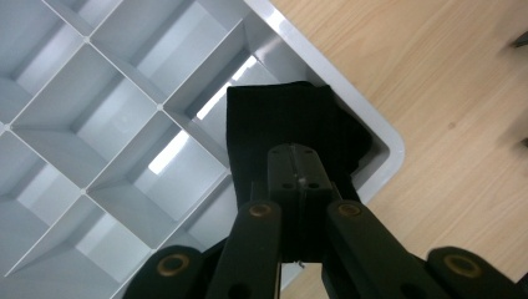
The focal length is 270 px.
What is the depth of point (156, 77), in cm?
21.4
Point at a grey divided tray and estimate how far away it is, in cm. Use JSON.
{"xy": [120, 69], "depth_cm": 16.5}
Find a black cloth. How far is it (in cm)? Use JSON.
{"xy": [284, 113], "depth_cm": 13.6}
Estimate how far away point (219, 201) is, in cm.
22.4
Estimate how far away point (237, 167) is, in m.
0.143
